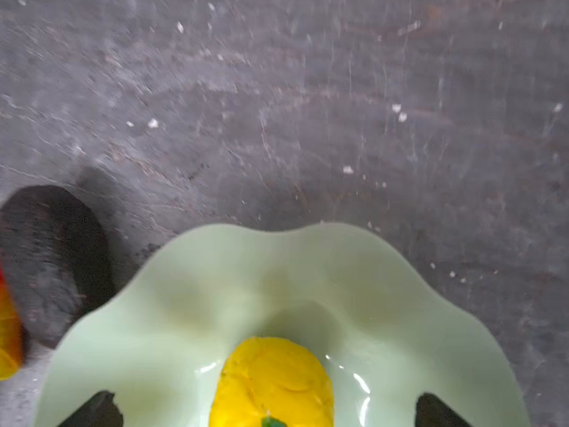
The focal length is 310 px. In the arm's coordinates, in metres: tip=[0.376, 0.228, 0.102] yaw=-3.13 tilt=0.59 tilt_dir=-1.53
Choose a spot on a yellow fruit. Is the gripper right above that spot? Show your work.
Yellow fruit: at (272, 412)
Spot straight below the gripper: (270, 371)
Gap right in the picture ~ 0.001 m
Gap up in the picture ~ -0.013 m
Picture right, in the arm's axes = (cos(yaw), sin(yaw)) = (cos(-3.13), sin(-3.13)) = (-1.000, -0.012)
Picture up, in the arm's axes = (-sin(yaw), cos(yaw)) = (0.012, -1.000)
Move = gap right * picture right + gap up * picture up = 0.001 * (-1.000, -0.012) + (-0.013) * (0.012, -1.000) = (-0.001, 0.013) m
New position = tip + move = (0.376, 0.228) + (-0.001, 0.013) = (0.375, 0.241) m
Length of the move = sqrt((-0.001)**2 + 0.013**2) = 0.013 m
Lined up (within 0.02 m)? 0.013 < 0.02, so yes
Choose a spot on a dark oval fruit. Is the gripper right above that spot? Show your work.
Dark oval fruit: at (48, 235)
Spot straight below the gripper: (270, 371)
Gap right in the picture ~ -0.121 m
Gap up in the picture ~ 0.056 m
Picture right, in the arm's axes = (cos(yaw), sin(yaw)) = (cos(-3.13), sin(-3.13)) = (-1.000, -0.012)
Picture up, in the arm's axes = (-sin(yaw), cos(yaw)) = (0.012, -1.000)
Move = gap right * picture right + gap up * picture up = -0.121 * (-1.000, -0.012) + 0.056 * (0.012, -1.000) = (0.122, -0.055) m
New position = tip + move = (0.376, 0.228) + (0.122, -0.055) = (0.498, 0.173) m
Length of the move = sqrt(0.122**2 + (-0.055)**2) = 0.134 m
Lined up (within 0.02 m)? 0.134 >= 0.02, so no
